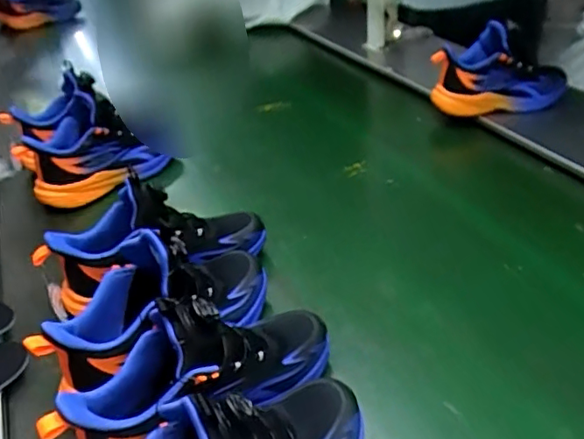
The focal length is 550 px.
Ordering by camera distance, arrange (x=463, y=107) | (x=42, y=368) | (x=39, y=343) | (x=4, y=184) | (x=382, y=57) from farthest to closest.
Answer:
(x=382, y=57)
(x=463, y=107)
(x=4, y=184)
(x=42, y=368)
(x=39, y=343)

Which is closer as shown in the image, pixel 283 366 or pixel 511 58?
pixel 283 366

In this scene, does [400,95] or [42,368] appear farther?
[400,95]

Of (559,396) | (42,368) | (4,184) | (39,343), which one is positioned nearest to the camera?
(39,343)

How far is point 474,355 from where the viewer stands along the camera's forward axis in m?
0.56

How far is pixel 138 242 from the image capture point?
1.653 ft

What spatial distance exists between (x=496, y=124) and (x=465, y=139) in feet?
0.27

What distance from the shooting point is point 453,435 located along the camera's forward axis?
0.49 metres

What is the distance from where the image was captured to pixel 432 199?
831mm

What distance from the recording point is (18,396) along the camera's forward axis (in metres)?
0.56

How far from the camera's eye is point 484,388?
525 mm

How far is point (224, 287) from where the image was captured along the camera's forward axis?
0.59 meters

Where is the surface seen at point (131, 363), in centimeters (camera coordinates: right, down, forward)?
(-13.6, 12.2, 46.9)

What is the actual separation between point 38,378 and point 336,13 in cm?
181.3

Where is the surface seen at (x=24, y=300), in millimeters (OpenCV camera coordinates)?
(-356, 109, 737)

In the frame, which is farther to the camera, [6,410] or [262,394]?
[6,410]

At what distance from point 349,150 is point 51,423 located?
4.174 ft

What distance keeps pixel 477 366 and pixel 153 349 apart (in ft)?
1.03

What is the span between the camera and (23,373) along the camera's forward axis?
577mm

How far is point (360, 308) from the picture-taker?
0.64 m

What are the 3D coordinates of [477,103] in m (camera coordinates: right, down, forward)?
(0.343, -0.213, 1.005)

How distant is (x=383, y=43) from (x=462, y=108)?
481 mm

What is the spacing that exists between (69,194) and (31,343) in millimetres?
418
